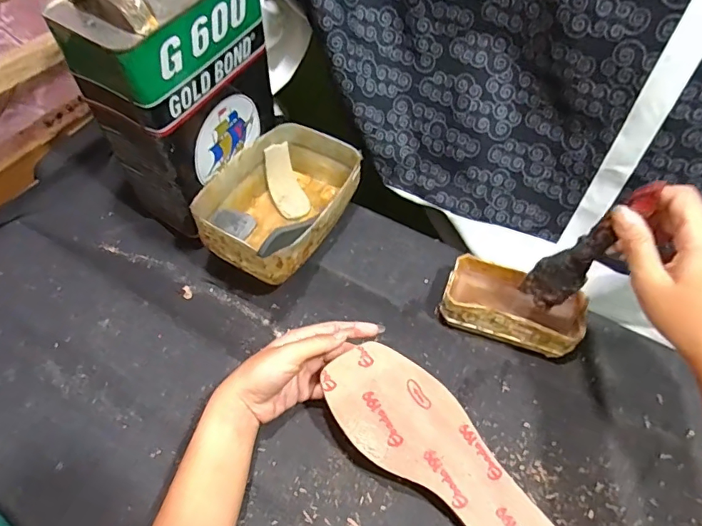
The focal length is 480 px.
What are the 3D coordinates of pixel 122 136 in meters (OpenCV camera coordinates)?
(-0.226, -0.125, 0.470)

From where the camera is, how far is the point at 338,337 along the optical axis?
400mm

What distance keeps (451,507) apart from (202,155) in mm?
391

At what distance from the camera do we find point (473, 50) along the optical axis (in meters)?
0.56

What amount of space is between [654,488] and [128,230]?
61.5 centimetres

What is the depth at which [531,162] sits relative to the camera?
590mm

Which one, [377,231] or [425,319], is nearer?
[425,319]

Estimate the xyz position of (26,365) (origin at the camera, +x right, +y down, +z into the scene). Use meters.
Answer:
(-0.320, 0.101, 0.448)

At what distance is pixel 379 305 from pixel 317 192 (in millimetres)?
171

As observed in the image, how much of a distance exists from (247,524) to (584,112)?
0.51m

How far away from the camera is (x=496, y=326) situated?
1.520 ft

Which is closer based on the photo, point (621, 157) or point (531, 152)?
point (621, 157)

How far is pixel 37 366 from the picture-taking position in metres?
0.45

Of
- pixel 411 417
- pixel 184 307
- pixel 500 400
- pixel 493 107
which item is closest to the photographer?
pixel 411 417

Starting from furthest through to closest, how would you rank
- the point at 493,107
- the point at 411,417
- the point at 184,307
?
1. the point at 493,107
2. the point at 184,307
3. the point at 411,417

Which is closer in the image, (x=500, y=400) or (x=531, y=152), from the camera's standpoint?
(x=500, y=400)

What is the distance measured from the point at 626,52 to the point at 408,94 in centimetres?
23.1

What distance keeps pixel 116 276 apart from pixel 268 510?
0.31 metres

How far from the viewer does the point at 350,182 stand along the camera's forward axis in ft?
1.72

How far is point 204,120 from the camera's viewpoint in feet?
1.53

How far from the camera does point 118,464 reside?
39.8cm

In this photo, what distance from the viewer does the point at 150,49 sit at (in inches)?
14.84

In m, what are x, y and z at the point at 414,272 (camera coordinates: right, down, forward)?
(0.068, 0.011, 0.531)
